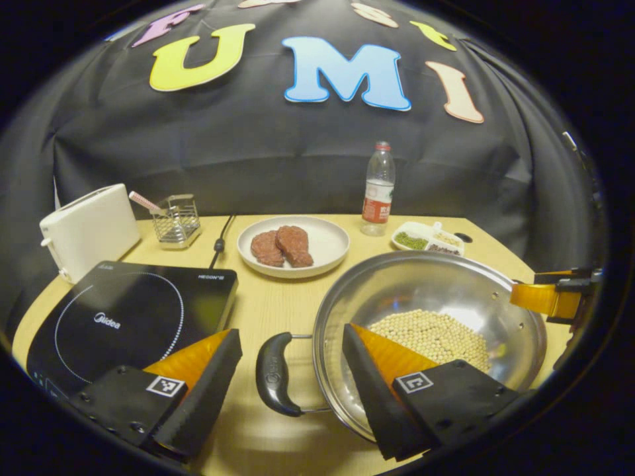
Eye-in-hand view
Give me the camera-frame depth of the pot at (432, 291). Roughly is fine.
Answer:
27 cm
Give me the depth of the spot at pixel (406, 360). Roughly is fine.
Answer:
9 cm
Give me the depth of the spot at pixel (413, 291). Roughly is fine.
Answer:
27 cm
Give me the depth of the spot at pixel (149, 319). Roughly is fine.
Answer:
16 cm
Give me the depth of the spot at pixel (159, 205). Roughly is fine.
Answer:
38 cm
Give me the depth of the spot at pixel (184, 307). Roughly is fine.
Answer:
19 cm
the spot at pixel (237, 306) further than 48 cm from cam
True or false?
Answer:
false
